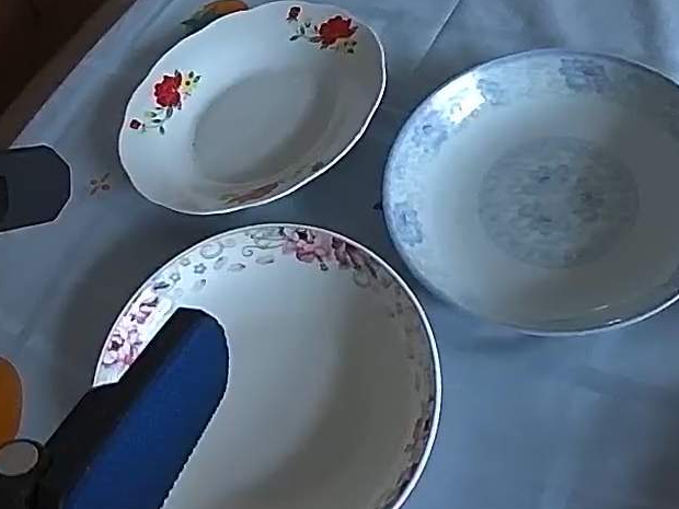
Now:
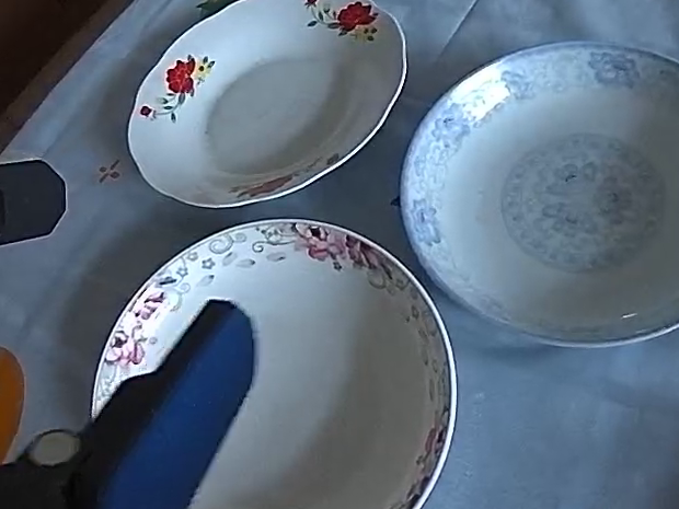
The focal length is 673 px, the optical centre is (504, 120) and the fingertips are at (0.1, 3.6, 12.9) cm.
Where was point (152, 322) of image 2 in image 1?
[147, 325]
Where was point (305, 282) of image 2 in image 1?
[292, 284]
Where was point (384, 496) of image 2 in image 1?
[375, 484]
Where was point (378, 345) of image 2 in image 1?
[364, 341]
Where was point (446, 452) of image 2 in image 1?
[432, 440]
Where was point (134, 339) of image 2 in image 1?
[129, 342]
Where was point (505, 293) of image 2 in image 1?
[484, 289]
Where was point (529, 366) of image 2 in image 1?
[510, 357]
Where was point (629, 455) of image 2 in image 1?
[606, 440]
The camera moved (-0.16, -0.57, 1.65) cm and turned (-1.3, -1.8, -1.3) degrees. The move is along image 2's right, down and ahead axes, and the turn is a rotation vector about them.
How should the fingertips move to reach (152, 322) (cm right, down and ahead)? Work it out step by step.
Match in image 1: (147, 325)
Lens distortion: large, but it mostly cancels out here
With the camera's turn undone = (147, 325) rotated by (1.3, 1.8, 1.3) degrees = (172, 298)
Disparity in y = 298 − 322 = -24 px
Pixels from centre = 298 − 120 = 178 px
Depth = (focal length × move down − pixels from centre × move ahead) / disparity = (673 × (-0.57) − 178 × 1.65) / (-24) = (-383.61 − 293.7) / (-24) = -677.31 / (-24) = 28.2 cm
Right of the camera ≈ -16.9 cm
Down from the camera ≈ 9.7 cm
Offset = (right, down, depth) − fingertips = (-16.9, 9.7, 28.2) − (0.1, 3.6, 12.9) = (-17.0, 6.1, 15.3) cm
Between the fingers? no
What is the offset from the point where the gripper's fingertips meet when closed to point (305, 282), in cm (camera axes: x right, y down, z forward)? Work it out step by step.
Match in image 1: (292, 284)
Lens distortion: large, but it mostly cancels out here
With the camera's turn undone = (292, 284) rotated by (1.3, 1.8, 1.3) degrees = (313, 262)
Disparity in y = 262 − 282 = -20 px
Pixels from centre = 262 − 120 = 142 px
Depth = (focal length × move down − pixels from centre × move ahead) / disparity = (673 × (-0.57) − 142 × 1.65) / (-20) = (-383.61 − 234.3) / (-20) = -617.91 / (-20) = 30.9 cm
Right of the camera ≈ -9.7 cm
Down from the camera ≈ 7.9 cm
Offset = (right, down, depth) − fingertips = (-9.7, 7.9, 30.9) − (0.1, 3.6, 12.9) = (-9.8, 4.3, 18.0) cm
Between the fingers? no
